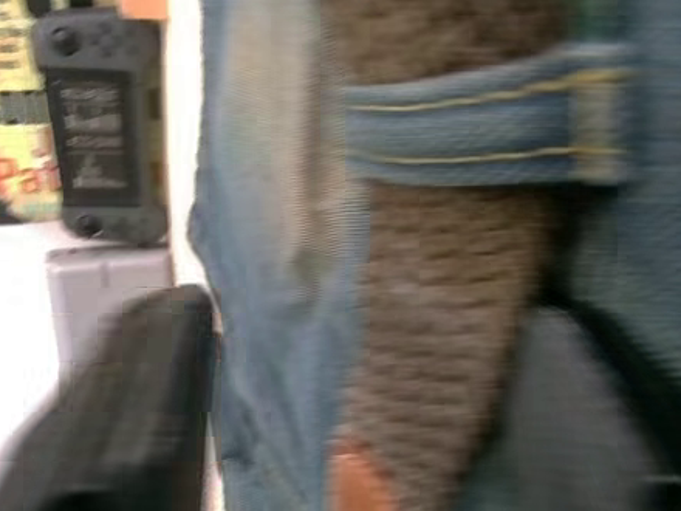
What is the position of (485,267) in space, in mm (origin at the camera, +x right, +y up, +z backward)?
(22, -2, -95)

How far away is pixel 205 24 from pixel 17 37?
0.272m

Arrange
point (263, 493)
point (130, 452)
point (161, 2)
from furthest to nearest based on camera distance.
point (161, 2) > point (263, 493) > point (130, 452)

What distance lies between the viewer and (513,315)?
0.092 metres

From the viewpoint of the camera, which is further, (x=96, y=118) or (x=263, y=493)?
(x=96, y=118)

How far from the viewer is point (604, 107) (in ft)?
0.235

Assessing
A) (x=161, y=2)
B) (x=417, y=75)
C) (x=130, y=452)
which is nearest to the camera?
(x=130, y=452)

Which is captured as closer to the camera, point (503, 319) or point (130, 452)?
point (130, 452)

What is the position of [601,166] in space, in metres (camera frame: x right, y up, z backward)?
(0.031, 0.010, -0.073)

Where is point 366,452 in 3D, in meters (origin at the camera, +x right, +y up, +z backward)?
(0.005, -0.036, -0.108)

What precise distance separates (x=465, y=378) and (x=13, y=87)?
55.9 centimetres

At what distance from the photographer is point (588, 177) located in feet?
0.245

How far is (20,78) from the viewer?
530 millimetres

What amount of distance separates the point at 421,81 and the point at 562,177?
0.078ft

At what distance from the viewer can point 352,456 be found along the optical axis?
0.110 metres

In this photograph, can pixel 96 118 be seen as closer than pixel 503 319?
No

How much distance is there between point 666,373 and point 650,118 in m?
0.030

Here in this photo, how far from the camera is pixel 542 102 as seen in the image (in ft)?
0.245

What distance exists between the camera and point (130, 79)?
52.0 centimetres

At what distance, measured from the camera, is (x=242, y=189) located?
0.279 metres

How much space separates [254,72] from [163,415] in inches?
8.19

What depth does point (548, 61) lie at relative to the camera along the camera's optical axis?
7.4 centimetres
